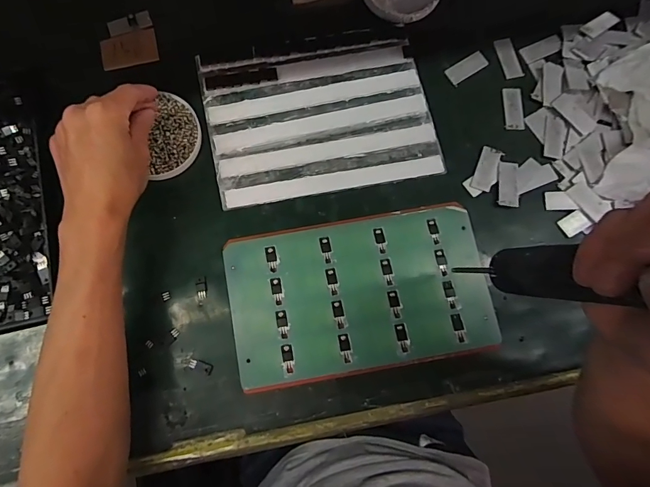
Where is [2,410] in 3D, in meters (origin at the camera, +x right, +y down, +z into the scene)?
(-0.320, 0.166, 0.350)

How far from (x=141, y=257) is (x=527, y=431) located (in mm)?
580

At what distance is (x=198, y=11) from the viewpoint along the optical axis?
0.61m

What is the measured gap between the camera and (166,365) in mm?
371

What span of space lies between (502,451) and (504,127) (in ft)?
1.52

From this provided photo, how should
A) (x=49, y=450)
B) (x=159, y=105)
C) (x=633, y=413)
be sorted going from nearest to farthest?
(x=49, y=450)
(x=633, y=413)
(x=159, y=105)

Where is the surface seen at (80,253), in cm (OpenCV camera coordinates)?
(-19.6, 0.8, 28.8)

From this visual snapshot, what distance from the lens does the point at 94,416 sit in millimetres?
281

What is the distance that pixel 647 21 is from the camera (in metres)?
0.51

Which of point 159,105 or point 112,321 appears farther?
point 159,105

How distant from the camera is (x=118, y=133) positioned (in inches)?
11.72

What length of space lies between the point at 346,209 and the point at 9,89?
0.40 metres

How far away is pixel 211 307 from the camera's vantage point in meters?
0.39

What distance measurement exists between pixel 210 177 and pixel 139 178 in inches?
3.93

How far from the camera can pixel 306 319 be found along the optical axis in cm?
36.7

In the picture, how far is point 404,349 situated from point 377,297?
5.4cm

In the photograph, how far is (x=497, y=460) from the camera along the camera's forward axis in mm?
588

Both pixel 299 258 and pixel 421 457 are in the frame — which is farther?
pixel 421 457

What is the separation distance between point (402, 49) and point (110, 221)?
14.72 inches

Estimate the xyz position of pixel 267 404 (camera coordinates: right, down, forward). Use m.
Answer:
(-0.057, 0.158, 0.369)

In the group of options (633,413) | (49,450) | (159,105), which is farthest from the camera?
(159,105)

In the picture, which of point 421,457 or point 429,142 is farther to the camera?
point 421,457

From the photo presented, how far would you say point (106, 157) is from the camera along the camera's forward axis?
293 millimetres
